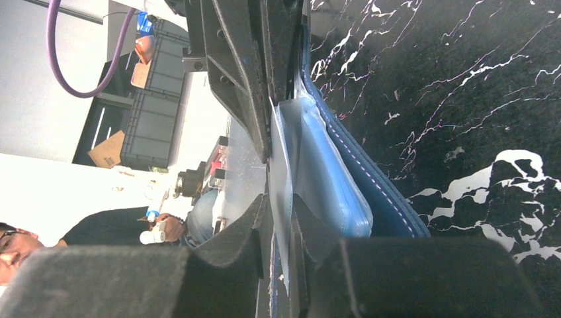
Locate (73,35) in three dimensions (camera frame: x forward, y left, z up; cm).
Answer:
(262.2, 192.3, 116.8)

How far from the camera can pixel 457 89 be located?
0.172 m

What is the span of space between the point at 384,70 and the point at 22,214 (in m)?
2.506

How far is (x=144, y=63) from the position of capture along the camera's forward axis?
245.2 cm

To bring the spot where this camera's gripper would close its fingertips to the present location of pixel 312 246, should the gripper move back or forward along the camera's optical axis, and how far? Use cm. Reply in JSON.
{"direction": "back", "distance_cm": 7.0}

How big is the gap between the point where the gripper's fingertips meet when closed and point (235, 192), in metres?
0.538

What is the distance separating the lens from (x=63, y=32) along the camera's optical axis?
260.3 cm

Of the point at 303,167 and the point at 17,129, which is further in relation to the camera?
the point at 17,129

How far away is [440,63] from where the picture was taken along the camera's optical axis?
187 millimetres

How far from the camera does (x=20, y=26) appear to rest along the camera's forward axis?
250.1 cm

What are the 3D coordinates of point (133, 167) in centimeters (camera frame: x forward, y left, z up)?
(214.8, 111.2, -4.5)

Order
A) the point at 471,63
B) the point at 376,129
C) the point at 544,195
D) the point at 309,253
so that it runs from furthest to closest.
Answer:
1. the point at 376,129
2. the point at 471,63
3. the point at 544,195
4. the point at 309,253

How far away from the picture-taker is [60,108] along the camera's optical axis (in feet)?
7.892

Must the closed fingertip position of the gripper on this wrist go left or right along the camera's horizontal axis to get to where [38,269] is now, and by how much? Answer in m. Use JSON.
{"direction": "left", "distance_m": 0.019}

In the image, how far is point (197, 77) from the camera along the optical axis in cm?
253.5

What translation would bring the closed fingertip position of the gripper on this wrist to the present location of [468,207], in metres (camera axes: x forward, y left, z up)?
(0.003, -0.108, -0.007)

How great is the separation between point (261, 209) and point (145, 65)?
273.2 cm

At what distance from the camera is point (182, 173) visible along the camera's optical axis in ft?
3.674

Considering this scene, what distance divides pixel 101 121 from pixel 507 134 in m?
2.924

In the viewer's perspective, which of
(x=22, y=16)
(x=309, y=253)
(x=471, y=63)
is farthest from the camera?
(x=22, y=16)

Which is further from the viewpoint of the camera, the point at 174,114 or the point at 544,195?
the point at 174,114

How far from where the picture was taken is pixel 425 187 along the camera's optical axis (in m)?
0.181

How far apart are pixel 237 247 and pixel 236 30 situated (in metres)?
0.108

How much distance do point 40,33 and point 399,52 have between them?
133.45 inches

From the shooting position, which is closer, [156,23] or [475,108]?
[475,108]

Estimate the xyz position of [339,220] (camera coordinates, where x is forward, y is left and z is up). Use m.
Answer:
(0.111, -0.023, -0.023)

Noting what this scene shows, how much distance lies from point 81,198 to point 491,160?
2.454 meters
